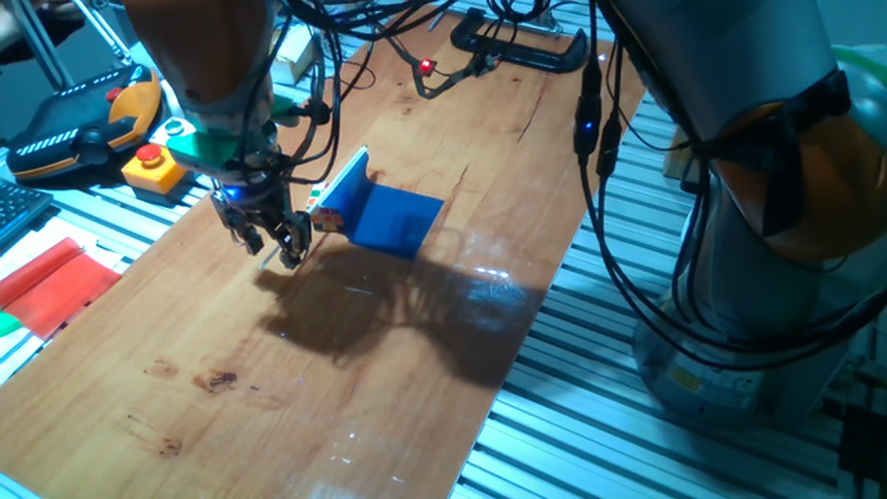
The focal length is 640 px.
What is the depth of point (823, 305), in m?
0.654
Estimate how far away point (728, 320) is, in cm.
66.9
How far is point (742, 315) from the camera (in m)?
0.659
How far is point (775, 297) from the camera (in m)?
0.650
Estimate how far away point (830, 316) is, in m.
0.666
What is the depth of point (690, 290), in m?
0.701
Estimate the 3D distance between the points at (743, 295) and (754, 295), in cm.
1.0
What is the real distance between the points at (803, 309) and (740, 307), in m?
0.059
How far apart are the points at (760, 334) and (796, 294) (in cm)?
5.4
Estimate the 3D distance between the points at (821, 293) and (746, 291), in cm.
7.3
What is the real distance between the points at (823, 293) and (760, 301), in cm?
6.5
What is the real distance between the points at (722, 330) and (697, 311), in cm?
3.2
